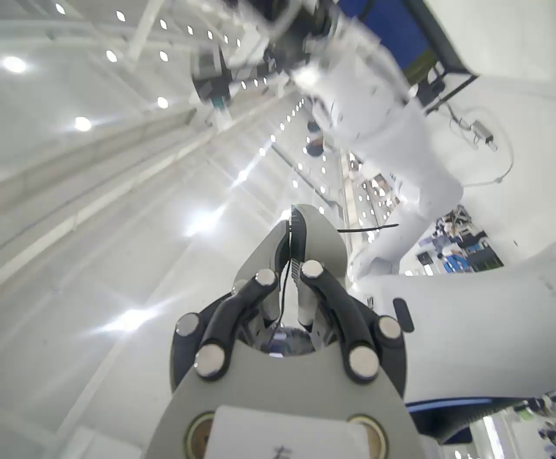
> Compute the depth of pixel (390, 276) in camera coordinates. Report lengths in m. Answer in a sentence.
Its depth is about 0.45 metres.
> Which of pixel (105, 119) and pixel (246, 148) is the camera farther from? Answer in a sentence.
Pixel (246, 148) is further away.
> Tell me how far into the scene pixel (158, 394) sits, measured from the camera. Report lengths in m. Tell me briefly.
2.95 metres from the camera.
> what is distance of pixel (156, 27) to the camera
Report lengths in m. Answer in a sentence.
Pixel (156, 27) sits about 3.93 metres away.
